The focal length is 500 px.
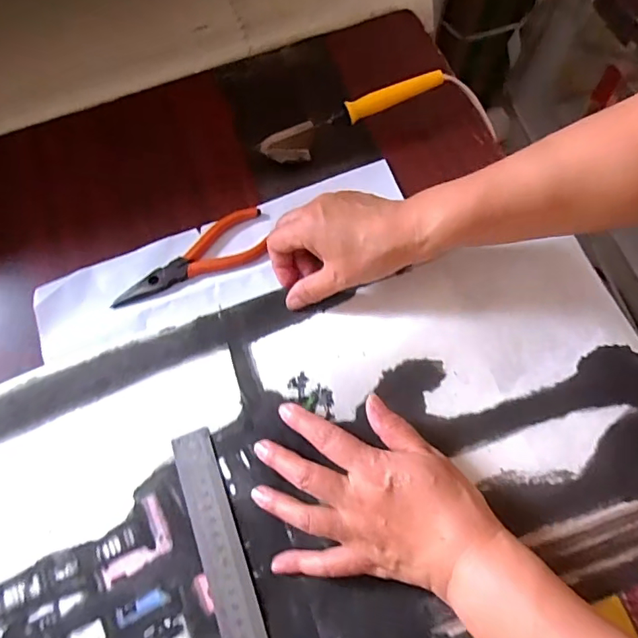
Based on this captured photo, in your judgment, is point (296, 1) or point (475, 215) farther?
point (296, 1)

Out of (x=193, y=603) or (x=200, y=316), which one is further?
(x=200, y=316)

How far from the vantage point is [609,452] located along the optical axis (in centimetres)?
37.3

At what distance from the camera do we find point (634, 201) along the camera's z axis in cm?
32.8

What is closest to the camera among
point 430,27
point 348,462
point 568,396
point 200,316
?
point 348,462

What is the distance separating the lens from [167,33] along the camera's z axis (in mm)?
557

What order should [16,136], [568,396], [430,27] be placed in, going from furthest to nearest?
[430,27] > [16,136] > [568,396]

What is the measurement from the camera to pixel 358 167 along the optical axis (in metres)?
0.47

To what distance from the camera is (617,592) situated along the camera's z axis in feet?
1.12

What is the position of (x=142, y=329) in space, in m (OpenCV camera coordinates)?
(-0.152, 0.009, 0.426)

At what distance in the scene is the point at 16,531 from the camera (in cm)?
37.4

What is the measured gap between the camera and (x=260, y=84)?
0.53 m

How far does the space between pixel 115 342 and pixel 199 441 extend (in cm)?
11.5

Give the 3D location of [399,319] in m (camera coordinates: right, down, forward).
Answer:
(0.066, 0.001, 0.406)

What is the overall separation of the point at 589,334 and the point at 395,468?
20.3 centimetres

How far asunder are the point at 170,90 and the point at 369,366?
14.58 inches

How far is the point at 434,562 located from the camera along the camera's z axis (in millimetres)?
304

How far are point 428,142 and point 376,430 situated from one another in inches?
12.36

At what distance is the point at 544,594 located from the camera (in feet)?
0.90

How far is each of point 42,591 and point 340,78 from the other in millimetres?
544

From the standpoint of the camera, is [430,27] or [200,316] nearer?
[200,316]

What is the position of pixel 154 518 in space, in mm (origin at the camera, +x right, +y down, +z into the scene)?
(-124, 150, 374)

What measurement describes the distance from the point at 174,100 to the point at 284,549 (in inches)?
17.99
